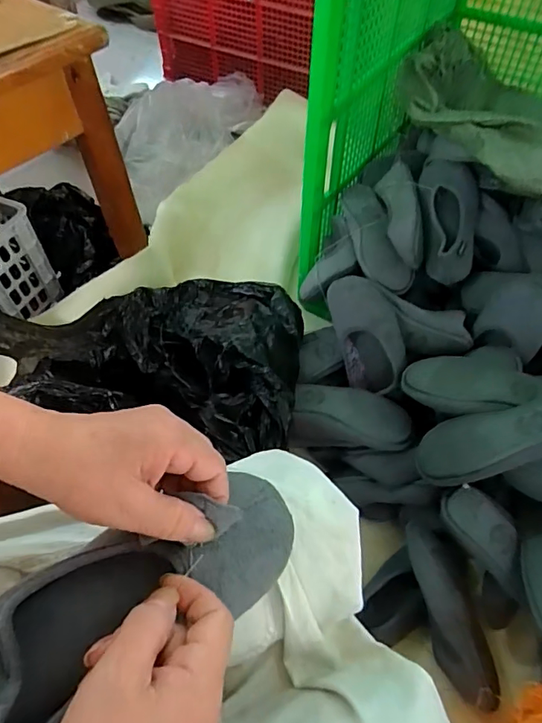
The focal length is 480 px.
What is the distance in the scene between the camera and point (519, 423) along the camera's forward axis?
60.9 centimetres

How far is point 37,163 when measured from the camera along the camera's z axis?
131.5 cm

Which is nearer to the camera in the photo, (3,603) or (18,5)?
(3,603)

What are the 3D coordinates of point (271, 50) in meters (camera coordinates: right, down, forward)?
(0.001, -0.885, 1.379)

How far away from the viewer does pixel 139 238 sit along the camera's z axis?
2.742 ft

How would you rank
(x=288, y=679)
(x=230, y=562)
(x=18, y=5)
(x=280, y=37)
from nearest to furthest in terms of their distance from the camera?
(x=230, y=562), (x=288, y=679), (x=18, y=5), (x=280, y=37)

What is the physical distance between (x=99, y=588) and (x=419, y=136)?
96.3cm

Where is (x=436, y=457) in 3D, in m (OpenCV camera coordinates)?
(0.226, 0.131, 0.661)

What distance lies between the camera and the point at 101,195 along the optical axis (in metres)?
0.758

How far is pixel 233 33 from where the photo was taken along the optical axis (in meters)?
1.400

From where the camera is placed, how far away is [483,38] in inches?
38.98

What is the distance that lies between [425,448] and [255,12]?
4.195 ft

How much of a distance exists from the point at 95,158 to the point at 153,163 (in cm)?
58.9

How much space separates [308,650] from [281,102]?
138.0 centimetres

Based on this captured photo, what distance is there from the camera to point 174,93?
1293 millimetres

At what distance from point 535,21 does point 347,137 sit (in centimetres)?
47.4

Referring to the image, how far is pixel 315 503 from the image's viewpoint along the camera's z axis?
1.205 ft

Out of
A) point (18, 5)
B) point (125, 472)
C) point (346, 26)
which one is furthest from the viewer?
point (346, 26)

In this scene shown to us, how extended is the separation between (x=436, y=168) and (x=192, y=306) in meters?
0.490

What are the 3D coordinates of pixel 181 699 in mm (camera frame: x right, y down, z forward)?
(-42, 157, 226)

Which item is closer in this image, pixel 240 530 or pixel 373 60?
pixel 240 530

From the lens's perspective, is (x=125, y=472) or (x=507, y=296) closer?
(x=125, y=472)

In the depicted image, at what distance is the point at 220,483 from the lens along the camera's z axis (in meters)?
0.304
